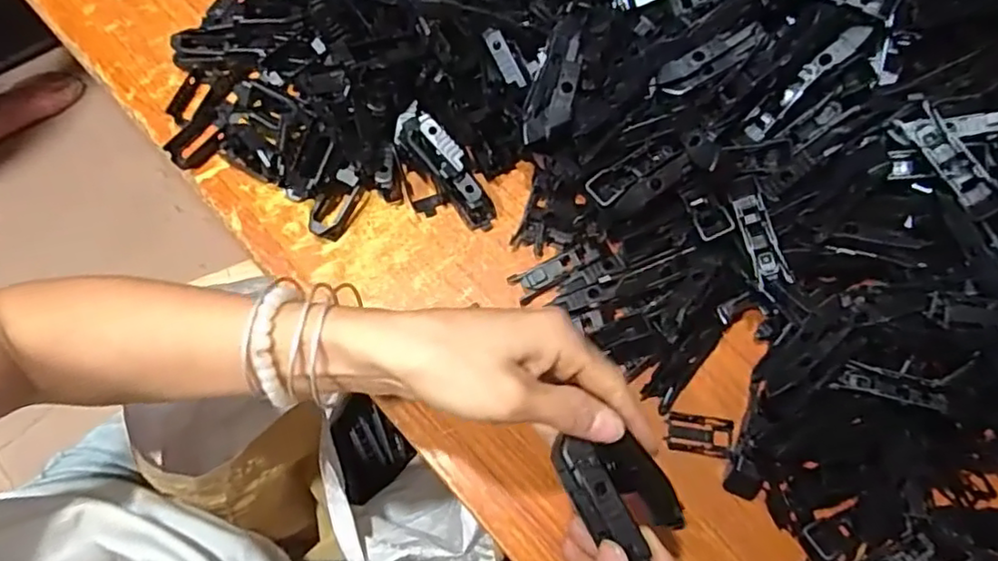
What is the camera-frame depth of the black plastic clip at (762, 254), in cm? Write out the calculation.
Edge pixels: (746, 195), (782, 300)
Actual size parallel to the image plane ≈ 6.4 cm
Size in the image = sqrt((782 - 746)^2 + (300 - 195)^2) = 111 px
Focal length ≈ 620 px
Distance = focal length * actual size / size in the image = 620 * 6.4 / 111 = 35.7 cm
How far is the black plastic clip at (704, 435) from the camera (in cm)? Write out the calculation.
Edge pixels: (667, 428), (733, 439)
Actual size parallel to the image plane ≈ 4.0 cm
Size in the image = sqrt((733 - 667)^2 + (439 - 428)^2) = 67 px
Distance = focal length * actual size / size in the image = 620 * 4.0 / 67 = 37.0 cm
